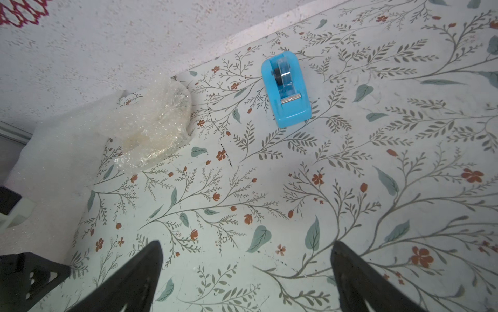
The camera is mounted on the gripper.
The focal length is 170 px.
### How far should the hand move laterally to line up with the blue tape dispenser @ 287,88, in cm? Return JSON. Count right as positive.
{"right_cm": 5.6}

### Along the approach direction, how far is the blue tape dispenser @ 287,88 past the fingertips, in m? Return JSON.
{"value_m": 0.198}

